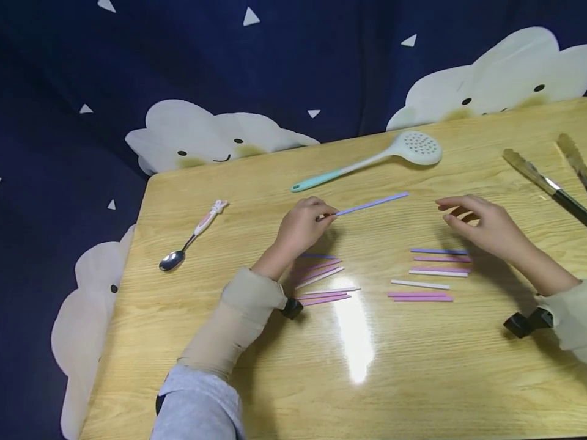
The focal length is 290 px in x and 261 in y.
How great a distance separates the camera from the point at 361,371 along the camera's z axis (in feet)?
1.347

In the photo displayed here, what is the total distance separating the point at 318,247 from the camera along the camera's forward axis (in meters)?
0.526

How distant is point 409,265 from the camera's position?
1.539 ft

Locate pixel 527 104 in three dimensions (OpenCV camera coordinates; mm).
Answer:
(486, -268, 578)

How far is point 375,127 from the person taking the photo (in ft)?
2.052

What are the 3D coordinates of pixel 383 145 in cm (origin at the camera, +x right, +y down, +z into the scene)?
(19.5, -18.0, 62.0)

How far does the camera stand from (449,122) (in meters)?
0.605

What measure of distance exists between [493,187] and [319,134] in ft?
1.170

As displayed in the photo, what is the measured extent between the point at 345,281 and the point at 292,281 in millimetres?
92

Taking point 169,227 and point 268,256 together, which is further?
point 169,227

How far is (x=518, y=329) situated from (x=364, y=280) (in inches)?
8.28

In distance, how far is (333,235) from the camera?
0.529 metres

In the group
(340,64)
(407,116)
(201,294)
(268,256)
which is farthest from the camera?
(407,116)

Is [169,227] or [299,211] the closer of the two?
[299,211]

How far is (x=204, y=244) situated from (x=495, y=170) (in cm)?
57.5

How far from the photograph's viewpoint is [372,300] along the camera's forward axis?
45.3 centimetres

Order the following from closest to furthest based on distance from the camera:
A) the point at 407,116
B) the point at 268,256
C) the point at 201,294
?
1. the point at 268,256
2. the point at 201,294
3. the point at 407,116

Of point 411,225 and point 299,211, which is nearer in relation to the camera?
point 299,211

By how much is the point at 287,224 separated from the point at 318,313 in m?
0.171

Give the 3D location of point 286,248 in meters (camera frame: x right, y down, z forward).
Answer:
(-0.009, 0.044, 0.405)

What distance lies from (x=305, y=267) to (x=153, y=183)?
1.481 feet

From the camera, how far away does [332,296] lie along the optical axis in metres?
0.476

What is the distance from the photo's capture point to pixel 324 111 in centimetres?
56.1
